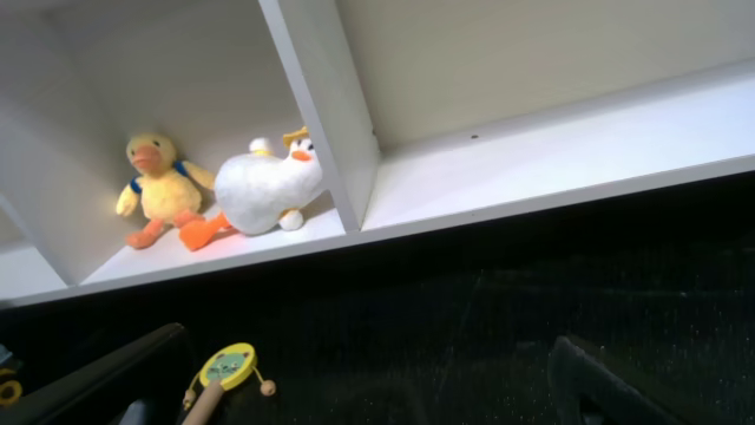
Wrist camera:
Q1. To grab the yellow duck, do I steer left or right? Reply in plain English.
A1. With respect to the fingers, the yellow duck is located on the left.

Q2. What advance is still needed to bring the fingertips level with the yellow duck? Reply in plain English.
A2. The forward offset of the yellow duck from the gripper's fingertips along the tool axis is 32 centimeters.

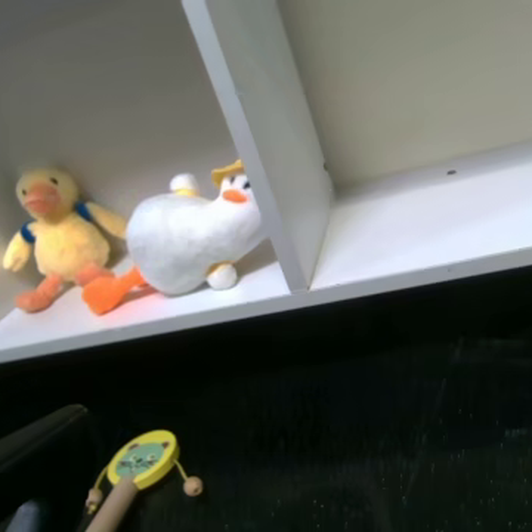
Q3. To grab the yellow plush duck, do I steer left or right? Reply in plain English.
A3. With respect to the fingers, the yellow plush duck is located on the left.

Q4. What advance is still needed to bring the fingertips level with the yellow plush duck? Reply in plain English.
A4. The forward offset of the yellow plush duck from the gripper's fingertips along the tool axis is 33 centimeters.

